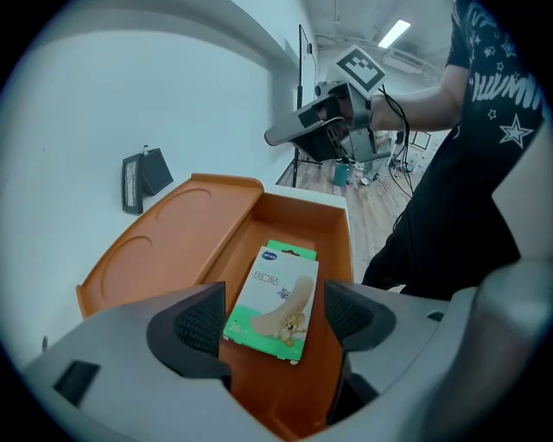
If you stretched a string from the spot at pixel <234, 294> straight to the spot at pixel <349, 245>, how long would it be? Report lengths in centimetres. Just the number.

14.0

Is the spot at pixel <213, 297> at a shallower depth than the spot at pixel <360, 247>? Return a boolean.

True

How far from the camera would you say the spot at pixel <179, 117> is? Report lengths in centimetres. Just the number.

35.8

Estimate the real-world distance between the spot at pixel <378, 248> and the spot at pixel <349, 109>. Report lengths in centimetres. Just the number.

133.2

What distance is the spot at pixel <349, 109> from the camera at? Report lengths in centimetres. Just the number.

11.8

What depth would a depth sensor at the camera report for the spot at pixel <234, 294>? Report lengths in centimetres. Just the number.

13.7

